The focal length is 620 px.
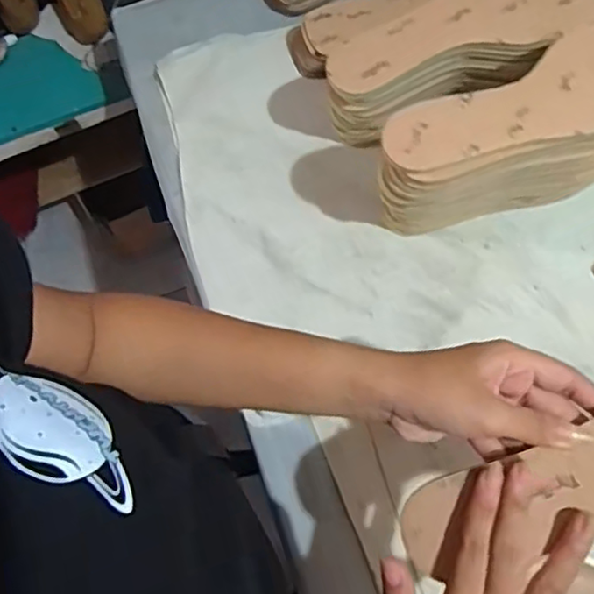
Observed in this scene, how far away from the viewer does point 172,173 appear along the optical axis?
24.37 inches

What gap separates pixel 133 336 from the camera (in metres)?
0.364

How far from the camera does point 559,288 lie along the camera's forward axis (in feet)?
1.918

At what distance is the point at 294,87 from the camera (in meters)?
0.646

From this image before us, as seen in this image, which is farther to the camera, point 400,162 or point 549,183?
point 549,183

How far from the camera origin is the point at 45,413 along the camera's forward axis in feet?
0.733

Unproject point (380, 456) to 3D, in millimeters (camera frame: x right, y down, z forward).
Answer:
(66, 124, 538)

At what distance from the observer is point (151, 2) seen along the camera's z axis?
68.0 cm

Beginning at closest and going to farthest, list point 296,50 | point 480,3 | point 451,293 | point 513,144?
point 513,144, point 480,3, point 451,293, point 296,50

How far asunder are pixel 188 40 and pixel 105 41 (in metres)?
0.254

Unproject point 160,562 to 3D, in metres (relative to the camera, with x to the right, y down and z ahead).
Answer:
(-0.061, 0.114, 0.294)

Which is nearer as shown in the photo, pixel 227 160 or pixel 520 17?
pixel 520 17

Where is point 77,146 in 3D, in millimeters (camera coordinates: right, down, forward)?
(-446, -305, 1197)

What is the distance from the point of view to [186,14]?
0.661 m

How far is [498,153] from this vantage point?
1.433 ft

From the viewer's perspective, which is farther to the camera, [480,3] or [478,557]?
[480,3]

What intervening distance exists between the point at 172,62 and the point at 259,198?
0.191 metres

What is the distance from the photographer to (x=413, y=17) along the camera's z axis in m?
0.497

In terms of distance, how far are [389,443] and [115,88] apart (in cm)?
60.7

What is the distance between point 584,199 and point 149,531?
511 millimetres

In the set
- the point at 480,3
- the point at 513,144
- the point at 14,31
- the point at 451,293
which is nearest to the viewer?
the point at 513,144

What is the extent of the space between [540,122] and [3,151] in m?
0.709

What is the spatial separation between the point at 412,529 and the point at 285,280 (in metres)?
0.260
